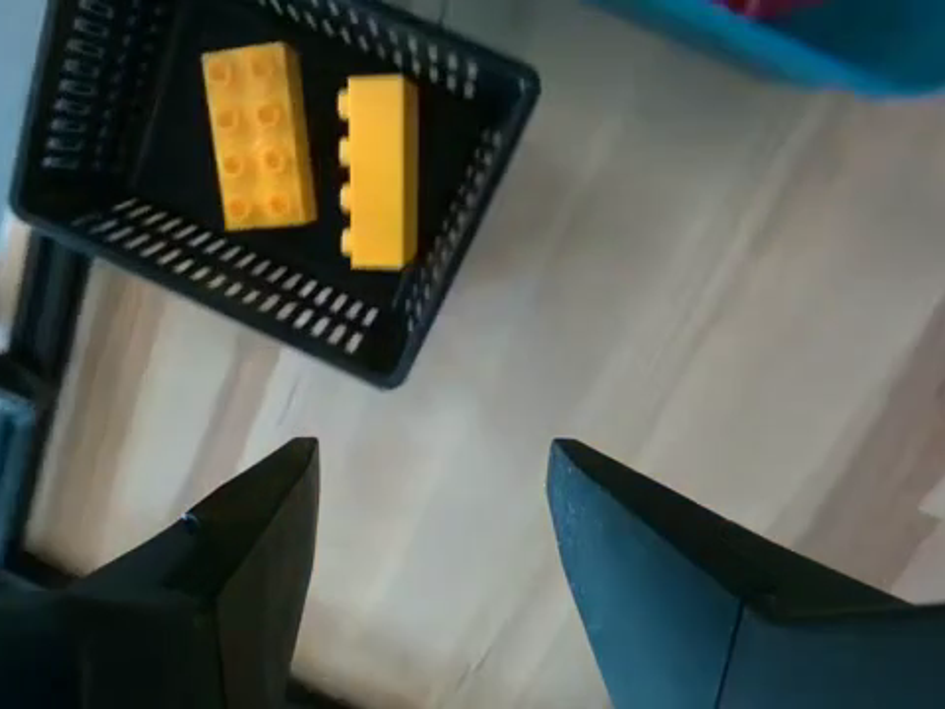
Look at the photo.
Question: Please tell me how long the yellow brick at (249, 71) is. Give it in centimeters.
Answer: 6.3

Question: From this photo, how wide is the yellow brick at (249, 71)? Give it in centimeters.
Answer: 3.6

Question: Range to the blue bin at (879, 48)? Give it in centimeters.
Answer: 20.3

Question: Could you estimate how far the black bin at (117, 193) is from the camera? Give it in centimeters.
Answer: 26.1

